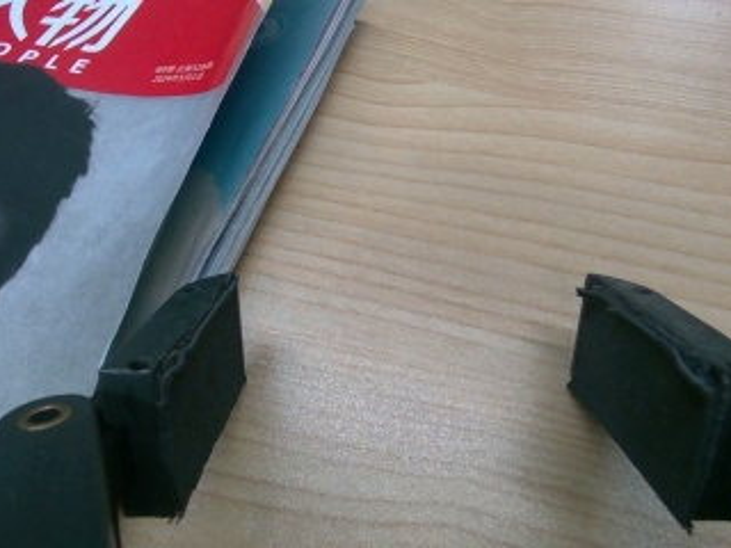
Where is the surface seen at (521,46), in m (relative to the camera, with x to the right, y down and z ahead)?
(0.049, -0.072, 0.156)

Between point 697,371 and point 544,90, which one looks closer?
point 697,371

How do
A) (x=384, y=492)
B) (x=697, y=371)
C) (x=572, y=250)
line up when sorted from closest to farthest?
(x=697, y=371) → (x=384, y=492) → (x=572, y=250)

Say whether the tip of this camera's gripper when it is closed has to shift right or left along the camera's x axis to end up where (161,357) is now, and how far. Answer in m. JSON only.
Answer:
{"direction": "left", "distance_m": 0.035}

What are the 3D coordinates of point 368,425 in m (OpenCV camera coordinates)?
(0.001, 0.031, 0.100)

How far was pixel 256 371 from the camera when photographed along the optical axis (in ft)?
0.348

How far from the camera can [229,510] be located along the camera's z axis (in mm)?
94

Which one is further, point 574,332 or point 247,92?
point 247,92

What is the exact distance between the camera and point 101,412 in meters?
0.062

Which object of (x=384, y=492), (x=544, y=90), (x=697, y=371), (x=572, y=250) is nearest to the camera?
(x=697, y=371)

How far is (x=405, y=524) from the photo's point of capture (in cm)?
9.2

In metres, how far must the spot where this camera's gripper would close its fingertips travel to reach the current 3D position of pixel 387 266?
0.011

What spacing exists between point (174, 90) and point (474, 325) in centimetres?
10.4

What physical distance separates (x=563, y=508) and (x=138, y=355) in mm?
79

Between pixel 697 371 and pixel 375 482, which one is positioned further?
pixel 375 482

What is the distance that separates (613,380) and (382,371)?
0.045 m

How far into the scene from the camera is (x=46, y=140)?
0.435 ft

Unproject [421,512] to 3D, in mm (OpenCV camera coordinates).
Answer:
(10, 45, 93)

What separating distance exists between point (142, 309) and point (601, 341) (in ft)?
0.275

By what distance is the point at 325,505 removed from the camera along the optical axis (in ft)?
0.306

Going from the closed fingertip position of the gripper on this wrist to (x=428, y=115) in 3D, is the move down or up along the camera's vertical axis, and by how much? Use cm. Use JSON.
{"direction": "up", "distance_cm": 5.2}

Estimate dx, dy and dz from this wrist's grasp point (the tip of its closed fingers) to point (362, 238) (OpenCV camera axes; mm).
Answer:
(-9, -15, 9)

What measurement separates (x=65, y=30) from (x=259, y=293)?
0.368 ft

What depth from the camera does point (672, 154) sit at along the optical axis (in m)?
0.133

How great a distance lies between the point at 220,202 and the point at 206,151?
0.017 meters

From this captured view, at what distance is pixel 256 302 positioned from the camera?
0.114 m

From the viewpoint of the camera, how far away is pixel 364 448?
0.322 feet
